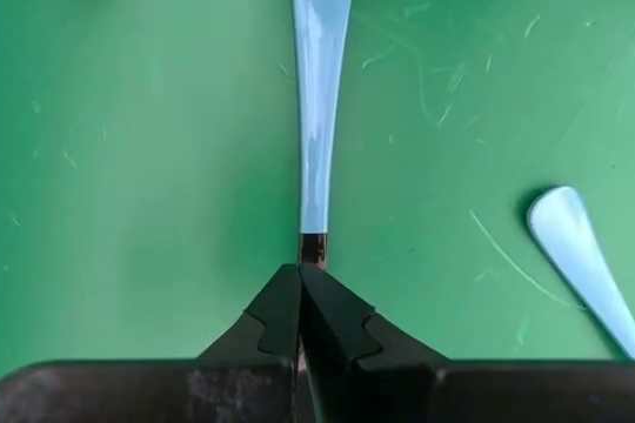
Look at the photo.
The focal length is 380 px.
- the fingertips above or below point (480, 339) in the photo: above
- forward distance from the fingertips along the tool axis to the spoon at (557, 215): 2.4cm
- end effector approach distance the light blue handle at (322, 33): 3.6cm
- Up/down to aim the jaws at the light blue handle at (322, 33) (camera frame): up
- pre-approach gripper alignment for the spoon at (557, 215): 8.8cm right; 1.2cm up
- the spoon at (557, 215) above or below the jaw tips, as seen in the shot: above
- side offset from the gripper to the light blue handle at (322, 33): 0.6cm right
